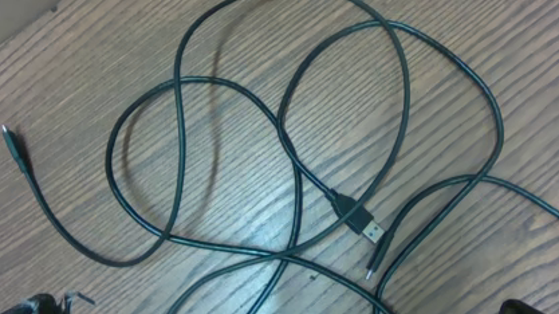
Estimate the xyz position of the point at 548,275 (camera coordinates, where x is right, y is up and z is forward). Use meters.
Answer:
(0.180, -0.079, 0.284)

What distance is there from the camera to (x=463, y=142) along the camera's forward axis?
311 mm

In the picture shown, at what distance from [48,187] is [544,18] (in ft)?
1.327

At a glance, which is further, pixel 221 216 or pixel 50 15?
pixel 50 15

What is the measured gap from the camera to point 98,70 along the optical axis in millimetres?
363

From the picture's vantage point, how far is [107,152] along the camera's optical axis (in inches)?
13.51

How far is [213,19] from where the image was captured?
14.15 inches

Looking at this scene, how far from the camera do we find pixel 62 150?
0.351 metres

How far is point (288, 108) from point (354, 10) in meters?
0.095

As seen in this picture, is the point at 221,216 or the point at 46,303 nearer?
the point at 46,303

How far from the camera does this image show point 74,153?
0.349 meters

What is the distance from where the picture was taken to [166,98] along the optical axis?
0.349m

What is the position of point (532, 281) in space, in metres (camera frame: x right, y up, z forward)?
(0.169, -0.083, 0.285)

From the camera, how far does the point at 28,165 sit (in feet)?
1.157

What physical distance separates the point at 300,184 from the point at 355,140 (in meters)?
0.052

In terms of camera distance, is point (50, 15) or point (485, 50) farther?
point (50, 15)

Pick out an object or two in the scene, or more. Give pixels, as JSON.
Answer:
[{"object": "cables", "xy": [357, 214]}]

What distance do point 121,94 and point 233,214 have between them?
137 mm
